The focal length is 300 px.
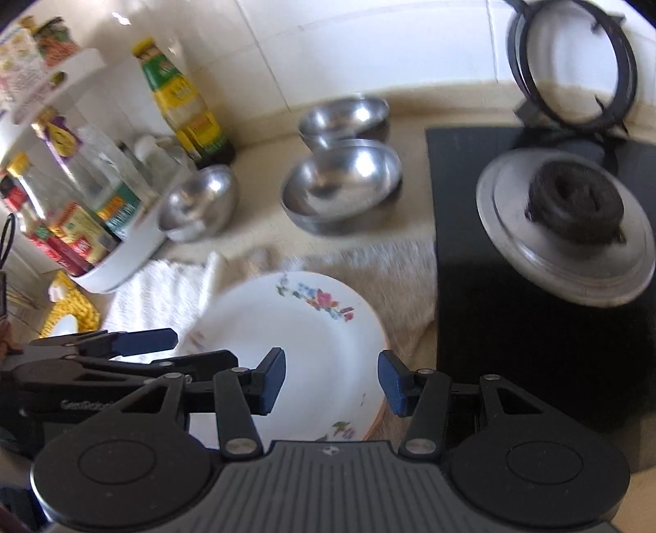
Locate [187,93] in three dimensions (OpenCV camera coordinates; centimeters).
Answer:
(-20.1, -26.9, 33.7)

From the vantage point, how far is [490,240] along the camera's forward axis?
0.220m

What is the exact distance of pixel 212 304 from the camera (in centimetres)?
23.9

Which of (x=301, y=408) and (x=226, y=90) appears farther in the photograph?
(x=226, y=90)

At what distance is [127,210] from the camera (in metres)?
0.311

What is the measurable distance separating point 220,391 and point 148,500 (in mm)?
45

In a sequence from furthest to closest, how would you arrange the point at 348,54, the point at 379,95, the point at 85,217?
the point at 379,95
the point at 348,54
the point at 85,217

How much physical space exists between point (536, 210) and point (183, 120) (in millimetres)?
446

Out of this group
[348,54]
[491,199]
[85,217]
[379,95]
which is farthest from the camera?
[379,95]

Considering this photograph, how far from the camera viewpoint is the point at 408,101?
358 millimetres

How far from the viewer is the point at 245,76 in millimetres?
367

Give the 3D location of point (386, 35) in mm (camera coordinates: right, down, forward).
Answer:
(72, -317, 290)

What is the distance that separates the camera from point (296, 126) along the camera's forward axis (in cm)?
42.2

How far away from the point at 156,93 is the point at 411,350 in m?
0.449

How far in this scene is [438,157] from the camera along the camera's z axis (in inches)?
11.66

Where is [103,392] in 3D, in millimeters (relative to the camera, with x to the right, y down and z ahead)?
(-88, 43, 90)

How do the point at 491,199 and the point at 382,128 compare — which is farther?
the point at 382,128

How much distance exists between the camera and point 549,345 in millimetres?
162

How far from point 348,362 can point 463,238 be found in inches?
5.44

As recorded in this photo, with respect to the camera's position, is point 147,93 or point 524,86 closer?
point 524,86

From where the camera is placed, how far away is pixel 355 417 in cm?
16.2

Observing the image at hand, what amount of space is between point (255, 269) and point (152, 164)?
12.20 inches

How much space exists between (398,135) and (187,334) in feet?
1.081
